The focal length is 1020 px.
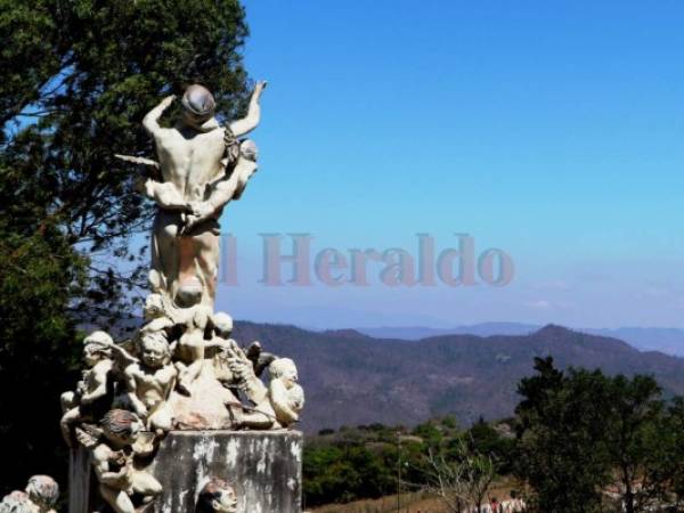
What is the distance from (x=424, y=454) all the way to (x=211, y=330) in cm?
2535

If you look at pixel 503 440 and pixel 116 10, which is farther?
pixel 503 440

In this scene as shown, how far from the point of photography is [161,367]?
7730 mm

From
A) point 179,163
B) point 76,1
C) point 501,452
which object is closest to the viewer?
point 179,163

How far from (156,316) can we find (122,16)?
374 inches

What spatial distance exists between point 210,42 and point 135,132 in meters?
2.18

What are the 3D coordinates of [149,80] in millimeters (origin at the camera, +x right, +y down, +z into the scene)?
(-3197, -2932, 16984)

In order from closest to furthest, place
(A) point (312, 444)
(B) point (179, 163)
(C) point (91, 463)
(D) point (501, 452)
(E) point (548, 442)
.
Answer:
(C) point (91, 463), (B) point (179, 163), (E) point (548, 442), (D) point (501, 452), (A) point (312, 444)

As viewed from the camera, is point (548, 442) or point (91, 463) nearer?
point (91, 463)

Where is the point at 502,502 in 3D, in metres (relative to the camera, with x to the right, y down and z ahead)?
(4.09, 6.27, 26.03)

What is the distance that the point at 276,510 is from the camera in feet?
25.1

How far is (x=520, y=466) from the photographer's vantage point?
20.9 meters

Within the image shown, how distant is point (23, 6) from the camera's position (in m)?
15.2

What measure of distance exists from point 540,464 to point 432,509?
6.82 metres

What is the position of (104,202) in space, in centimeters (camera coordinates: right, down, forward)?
(-422, -96, 1811)

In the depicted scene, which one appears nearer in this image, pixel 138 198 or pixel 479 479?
pixel 138 198

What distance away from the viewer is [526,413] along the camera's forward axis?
2484 centimetres

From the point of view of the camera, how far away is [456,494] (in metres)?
21.8

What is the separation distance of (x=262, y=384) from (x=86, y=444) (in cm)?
159

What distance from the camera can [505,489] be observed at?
98.4ft

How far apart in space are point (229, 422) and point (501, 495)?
22.5 m

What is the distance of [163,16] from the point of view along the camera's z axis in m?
16.8

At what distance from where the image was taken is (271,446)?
7688 millimetres
